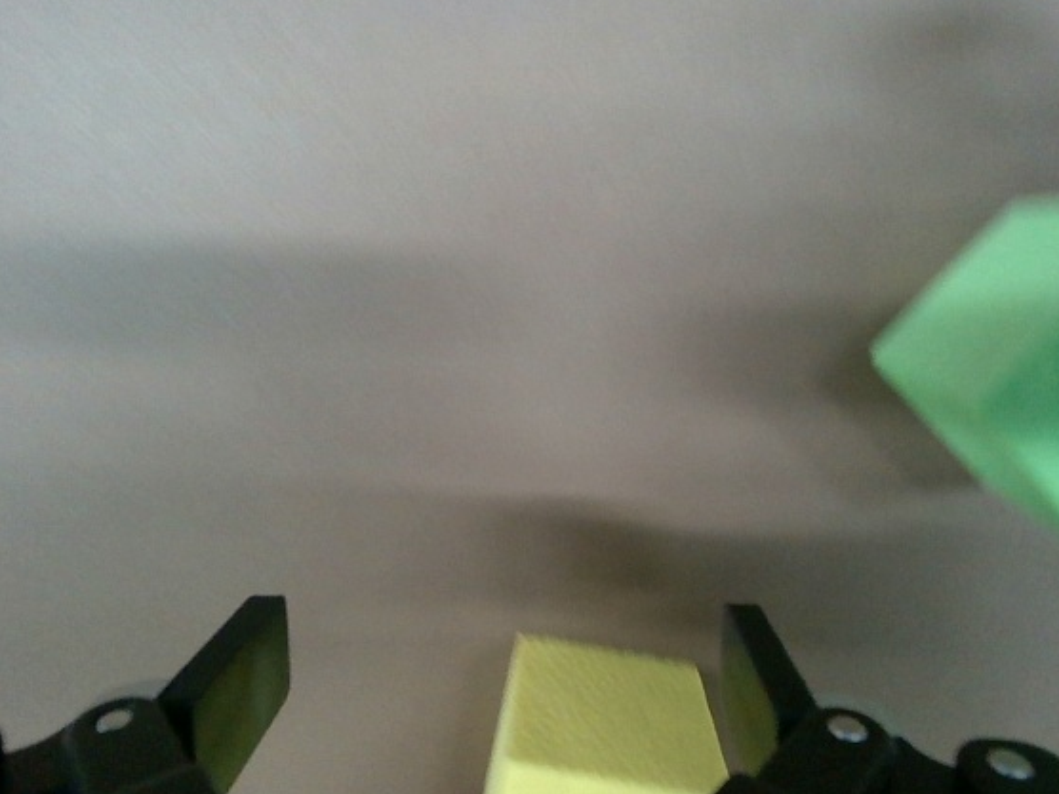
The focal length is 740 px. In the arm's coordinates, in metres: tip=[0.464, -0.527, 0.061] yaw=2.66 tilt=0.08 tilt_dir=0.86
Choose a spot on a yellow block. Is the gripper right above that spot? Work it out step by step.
Yellow block: pixel (604, 730)
Spot straight below the gripper: (523, 524)
Gap right in the image ≈ 0.023 m
Gap up in the image ≈ -0.039 m
Image right, in the arm's axes = (cos(yaw), sin(yaw)) = (cos(2.66), sin(2.66)) = (-0.886, 0.463)
Image up, in the arm's axes = (-sin(yaw), cos(yaw)) = (-0.463, -0.886)
Move = gap right · image right + gap up · image up = 0.023 · (-0.886, 0.463) + (-0.039) · (-0.463, -0.886) = (-0.002, 0.045) m
Goal = tip + move = (0.464, -0.527) + (-0.002, 0.045) = (0.462, -0.482) m
Length of the move = √((-0.002)² + 0.045²) = 0.045 m
Lined up (within 0.02 m)? 0.045 ≥ 0.02, so no
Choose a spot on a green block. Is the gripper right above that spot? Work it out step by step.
Green block: pixel (1044, 379)
Spot straight below the gripper: (523, 524)
Gap right in the image ≈ 0.117 m
Gap up in the image ≈ 0.057 m
Image right, in the arm's axes = (cos(yaw), sin(yaw)) = (cos(2.66), sin(2.66)) = (-0.886, 0.463)
Image up, in the arm's axes = (-sin(yaw), cos(yaw)) = (-0.463, -0.886)
Move = gap right · image right + gap up · image up = 0.117 · (-0.886, 0.463) + 0.057 · (-0.463, -0.886) = (-0.130, 0.004) m
Goal = tip + move = (0.464, -0.527) + (-0.130, 0.004) = (0.334, -0.523) m
Length of the move = √((-0.130)² + 0.004²) = 0.130 m
Lined up (within 0.02 m)? 0.130 ≥ 0.02, so no
